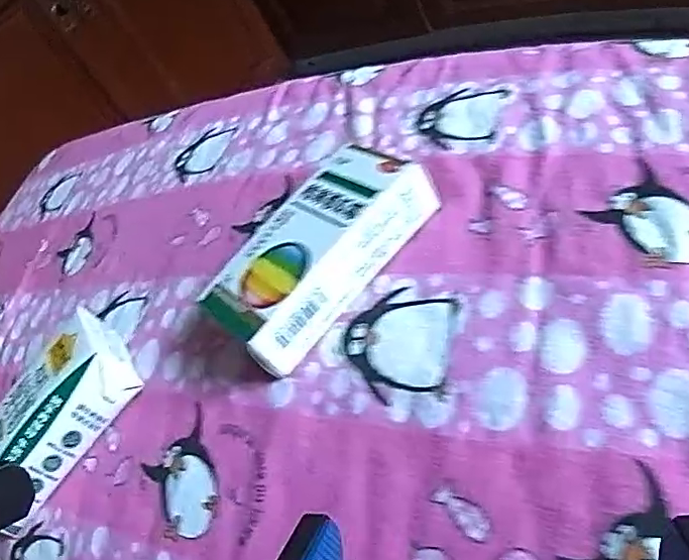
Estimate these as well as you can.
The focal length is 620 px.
What's the camera's distance to the carton @ (69, 407), in cm? Number only. 28.0
what is distance of the point at (163, 441) to the camera
In cm, please. Number only. 27.6
Work out how far the point at (115, 290) is from the camera's viewpoint. In cm, please. Number only. 37.9
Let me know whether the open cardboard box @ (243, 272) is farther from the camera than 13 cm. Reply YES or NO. Not visible
Locate the rainbow box with one point. (326, 266)
